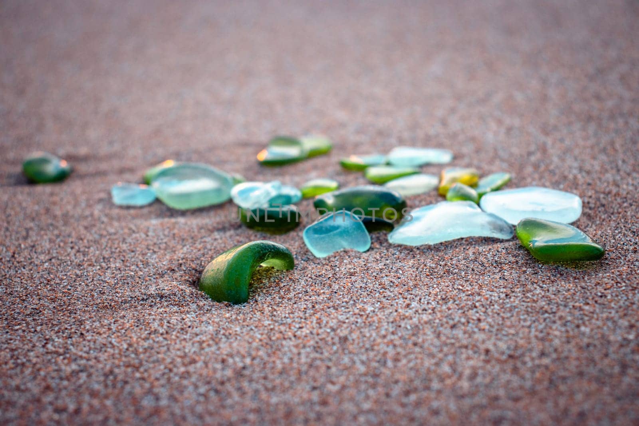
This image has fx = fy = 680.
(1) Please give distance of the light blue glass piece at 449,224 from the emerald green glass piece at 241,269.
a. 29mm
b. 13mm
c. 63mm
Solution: c.
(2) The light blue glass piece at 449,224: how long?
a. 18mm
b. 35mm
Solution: b.
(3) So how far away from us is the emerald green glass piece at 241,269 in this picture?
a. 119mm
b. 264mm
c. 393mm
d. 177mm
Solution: d.
